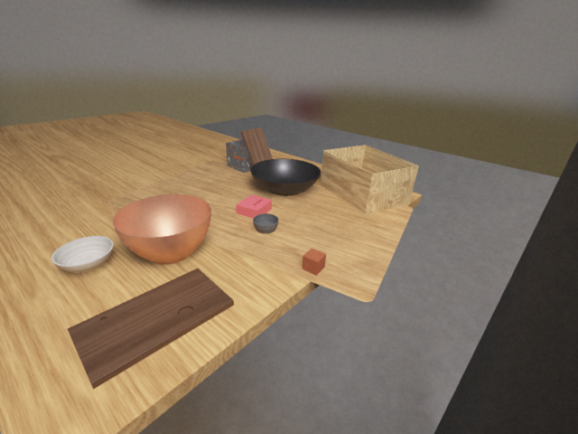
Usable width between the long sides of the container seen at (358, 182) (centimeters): 14
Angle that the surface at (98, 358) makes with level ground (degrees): 0
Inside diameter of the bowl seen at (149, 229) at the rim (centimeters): 16
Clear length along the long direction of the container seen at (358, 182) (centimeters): 19
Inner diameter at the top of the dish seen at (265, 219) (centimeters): 5
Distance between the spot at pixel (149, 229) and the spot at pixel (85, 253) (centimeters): 11
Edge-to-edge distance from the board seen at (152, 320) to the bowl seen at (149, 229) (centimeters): 3
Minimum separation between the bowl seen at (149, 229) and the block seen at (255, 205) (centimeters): 12
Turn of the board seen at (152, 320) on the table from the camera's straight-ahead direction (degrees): 44
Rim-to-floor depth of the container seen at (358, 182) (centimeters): 10
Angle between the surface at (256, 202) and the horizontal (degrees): 2
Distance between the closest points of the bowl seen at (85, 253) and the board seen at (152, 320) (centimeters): 10
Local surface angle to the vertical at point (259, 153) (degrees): 31
